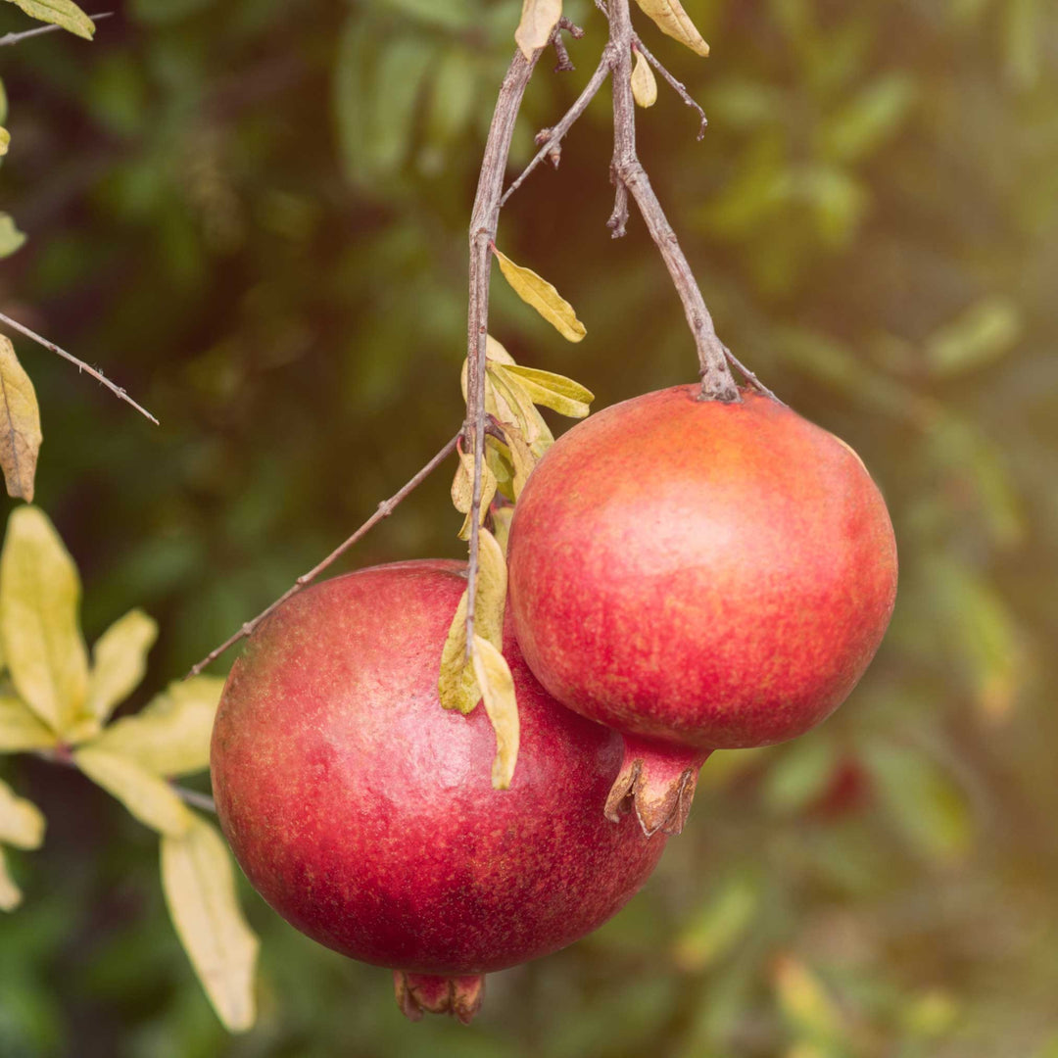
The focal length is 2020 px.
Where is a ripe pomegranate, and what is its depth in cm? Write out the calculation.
Position in the image: (413, 793)
Endpoints: (252, 637), (563, 944)
Size in pixels = √((563 - 252)² + (944 - 637)²) = 437 px
True size ≈ 8.1 cm
Depth = focal length · true size / size in pixels = 2020 · 8.1 / 437 = 37.4 cm
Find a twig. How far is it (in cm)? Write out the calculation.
Position in the image: (332, 556)
Endpoints: (184, 677), (459, 436)
Size in pixels = √((459 - 184)² + (677 - 436)²) = 366 px
True size ≈ 6.8 cm
Depth = focal length · true size / size in pixels = 2020 · 6.8 / 366 = 37.5 cm
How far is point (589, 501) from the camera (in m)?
0.35
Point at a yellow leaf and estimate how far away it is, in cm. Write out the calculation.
Position in the image: (211, 921)
Endpoints: (194, 819), (242, 1031)
Size in pixels = √((242 - 194)² + (1031 - 819)²) = 217 px
True size ≈ 4.9 cm
Depth = focal length · true size / size in pixels = 2020 · 4.9 / 217 = 45.6 cm
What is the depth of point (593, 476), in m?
0.35
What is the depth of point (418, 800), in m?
0.37
